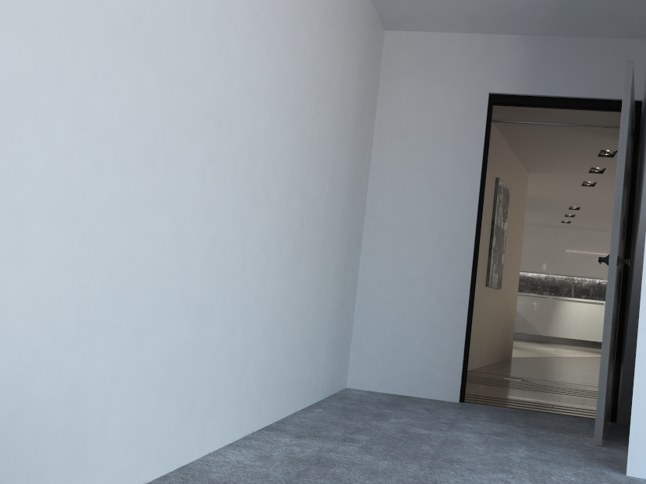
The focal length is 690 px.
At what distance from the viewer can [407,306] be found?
4592 mm

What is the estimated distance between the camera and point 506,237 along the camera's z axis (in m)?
7.98

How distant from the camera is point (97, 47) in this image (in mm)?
1758

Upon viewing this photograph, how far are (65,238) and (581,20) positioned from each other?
3.62 metres

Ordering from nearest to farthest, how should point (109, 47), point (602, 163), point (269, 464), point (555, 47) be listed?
point (109, 47) < point (269, 464) < point (555, 47) < point (602, 163)

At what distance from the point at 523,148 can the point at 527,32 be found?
339cm

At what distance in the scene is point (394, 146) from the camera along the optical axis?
472cm

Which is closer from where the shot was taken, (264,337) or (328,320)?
(264,337)

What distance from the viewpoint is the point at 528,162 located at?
27.7 ft

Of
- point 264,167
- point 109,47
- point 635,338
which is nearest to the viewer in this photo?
point 109,47

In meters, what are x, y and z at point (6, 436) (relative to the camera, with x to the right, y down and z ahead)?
(-0.69, 0.43, 1.57)

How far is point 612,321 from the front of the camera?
3523 millimetres

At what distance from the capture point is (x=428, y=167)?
4.64 metres

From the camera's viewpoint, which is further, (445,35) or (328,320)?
(445,35)

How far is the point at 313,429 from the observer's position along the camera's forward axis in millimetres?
3199

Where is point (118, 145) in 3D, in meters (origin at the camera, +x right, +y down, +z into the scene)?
(-0.54, -0.25, 1.88)

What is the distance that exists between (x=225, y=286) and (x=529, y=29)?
2.97 m

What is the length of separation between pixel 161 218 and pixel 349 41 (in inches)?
87.9

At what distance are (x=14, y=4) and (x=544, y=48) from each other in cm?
377

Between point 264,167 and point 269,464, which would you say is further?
point 264,167

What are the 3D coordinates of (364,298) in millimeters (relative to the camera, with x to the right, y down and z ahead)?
(287, 384, 4679)

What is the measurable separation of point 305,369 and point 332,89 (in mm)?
1511

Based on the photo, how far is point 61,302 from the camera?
5.61 feet
